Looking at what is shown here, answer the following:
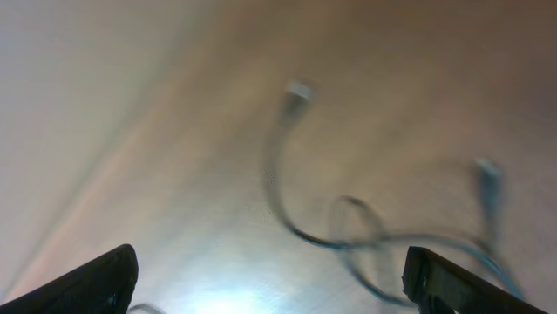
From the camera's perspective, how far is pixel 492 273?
0.639 ft

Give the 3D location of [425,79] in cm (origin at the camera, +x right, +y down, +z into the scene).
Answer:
(12.5, -6.6, 24.0)

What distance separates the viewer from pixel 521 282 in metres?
0.187

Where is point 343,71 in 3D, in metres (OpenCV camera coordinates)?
(0.065, -0.085, 0.281)

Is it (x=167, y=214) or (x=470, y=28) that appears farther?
(x=167, y=214)

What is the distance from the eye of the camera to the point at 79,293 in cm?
6.7

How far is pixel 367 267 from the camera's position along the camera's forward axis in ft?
0.775

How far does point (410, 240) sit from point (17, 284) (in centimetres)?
74.3

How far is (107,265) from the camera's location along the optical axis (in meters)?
0.077

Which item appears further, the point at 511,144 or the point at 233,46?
the point at 233,46

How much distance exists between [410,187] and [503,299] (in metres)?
0.179

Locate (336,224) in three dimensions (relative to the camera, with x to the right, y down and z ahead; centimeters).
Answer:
(5.2, 6.1, 25.6)

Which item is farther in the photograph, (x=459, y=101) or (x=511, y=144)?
(x=459, y=101)

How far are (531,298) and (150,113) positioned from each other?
47.1 cm

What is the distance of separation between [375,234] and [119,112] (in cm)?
45.4

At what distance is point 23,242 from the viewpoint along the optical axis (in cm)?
55.0

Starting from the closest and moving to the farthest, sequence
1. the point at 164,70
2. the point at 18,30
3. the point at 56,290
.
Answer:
the point at 56,290, the point at 18,30, the point at 164,70

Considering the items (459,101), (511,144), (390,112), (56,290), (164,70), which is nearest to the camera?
(56,290)

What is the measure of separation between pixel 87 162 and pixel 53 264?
7.70 inches

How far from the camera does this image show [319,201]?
26.8 centimetres

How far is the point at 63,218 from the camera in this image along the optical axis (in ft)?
1.700

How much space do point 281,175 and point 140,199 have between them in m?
0.238

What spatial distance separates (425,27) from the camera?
0.247 meters
